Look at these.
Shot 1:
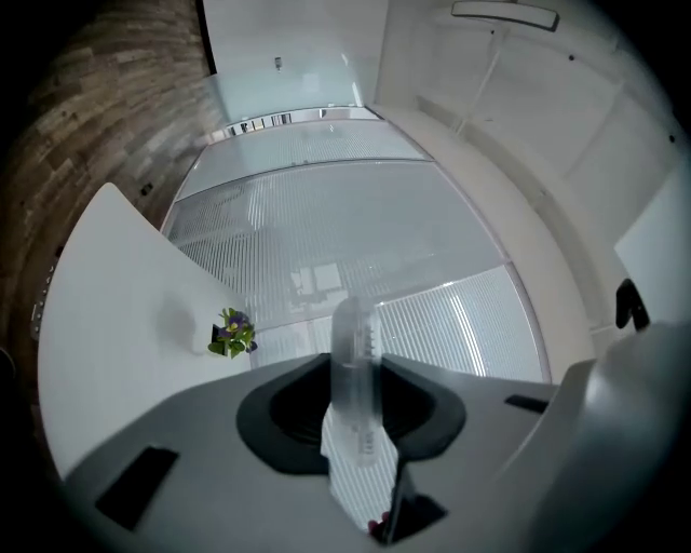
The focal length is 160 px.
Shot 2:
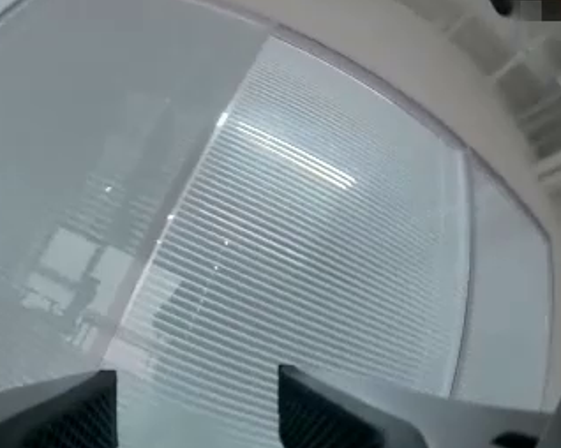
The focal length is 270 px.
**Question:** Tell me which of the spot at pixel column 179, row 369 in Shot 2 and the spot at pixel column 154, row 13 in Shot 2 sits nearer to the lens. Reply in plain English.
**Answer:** When the spot at pixel column 179, row 369 in Shot 2 and the spot at pixel column 154, row 13 in Shot 2 are compared by distance to the camera, the closer is the spot at pixel column 179, row 369 in Shot 2.

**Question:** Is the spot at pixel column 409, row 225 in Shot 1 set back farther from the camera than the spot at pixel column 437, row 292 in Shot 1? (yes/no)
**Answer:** yes

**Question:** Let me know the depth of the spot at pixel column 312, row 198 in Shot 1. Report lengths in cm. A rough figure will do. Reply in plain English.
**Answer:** The camera is separated from the spot at pixel column 312, row 198 in Shot 1 by 87 cm.

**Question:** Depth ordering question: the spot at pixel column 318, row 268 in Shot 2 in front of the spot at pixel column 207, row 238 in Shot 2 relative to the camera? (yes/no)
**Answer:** no

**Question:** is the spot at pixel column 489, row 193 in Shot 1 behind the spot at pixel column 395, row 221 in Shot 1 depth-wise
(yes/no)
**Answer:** yes

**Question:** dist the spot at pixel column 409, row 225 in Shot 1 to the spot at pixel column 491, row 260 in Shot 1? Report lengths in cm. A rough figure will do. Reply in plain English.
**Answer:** The actual distance between the spot at pixel column 409, row 225 in Shot 1 and the spot at pixel column 491, row 260 in Shot 1 is close to 60 cm.

